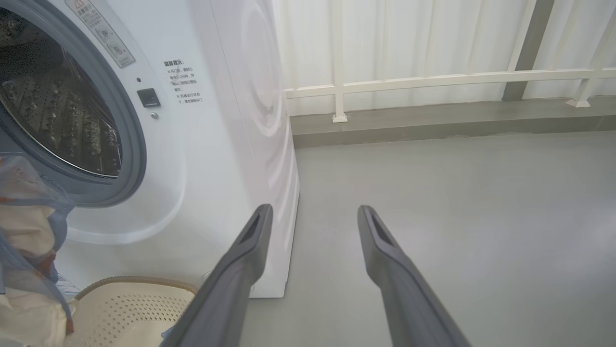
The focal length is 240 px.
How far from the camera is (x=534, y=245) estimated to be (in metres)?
0.59

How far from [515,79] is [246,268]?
146.9 centimetres

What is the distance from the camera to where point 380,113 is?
124.6cm

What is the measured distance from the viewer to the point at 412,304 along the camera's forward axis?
6.6cm

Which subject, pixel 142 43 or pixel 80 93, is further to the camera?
pixel 80 93

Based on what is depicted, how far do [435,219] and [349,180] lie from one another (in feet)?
1.08

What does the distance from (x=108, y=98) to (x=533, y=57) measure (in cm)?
153.7

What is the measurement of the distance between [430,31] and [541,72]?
21.71 inches

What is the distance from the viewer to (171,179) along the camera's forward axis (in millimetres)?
368

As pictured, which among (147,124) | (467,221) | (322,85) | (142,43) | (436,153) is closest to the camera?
(142,43)

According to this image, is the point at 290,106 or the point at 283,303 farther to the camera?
the point at 290,106

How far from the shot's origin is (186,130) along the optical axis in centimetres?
30.2

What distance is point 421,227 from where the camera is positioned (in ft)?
2.26

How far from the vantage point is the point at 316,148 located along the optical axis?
1170 mm

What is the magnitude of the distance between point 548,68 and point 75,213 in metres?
1.75

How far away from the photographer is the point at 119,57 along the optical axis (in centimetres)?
27.1

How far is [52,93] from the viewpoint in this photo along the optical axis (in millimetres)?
514

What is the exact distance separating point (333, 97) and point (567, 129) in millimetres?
1096

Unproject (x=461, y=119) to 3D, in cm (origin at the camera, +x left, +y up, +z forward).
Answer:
(-71.6, 33.9, 108.2)

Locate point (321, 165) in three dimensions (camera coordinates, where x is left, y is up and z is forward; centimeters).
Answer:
(-6.1, 11.9, 103.4)

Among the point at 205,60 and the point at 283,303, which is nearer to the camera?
the point at 205,60

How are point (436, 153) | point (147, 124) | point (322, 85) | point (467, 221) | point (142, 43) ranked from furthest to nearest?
point (322, 85)
point (436, 153)
point (467, 221)
point (147, 124)
point (142, 43)

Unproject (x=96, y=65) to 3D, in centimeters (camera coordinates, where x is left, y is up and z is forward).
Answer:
(25.6, 15.4, 27.6)
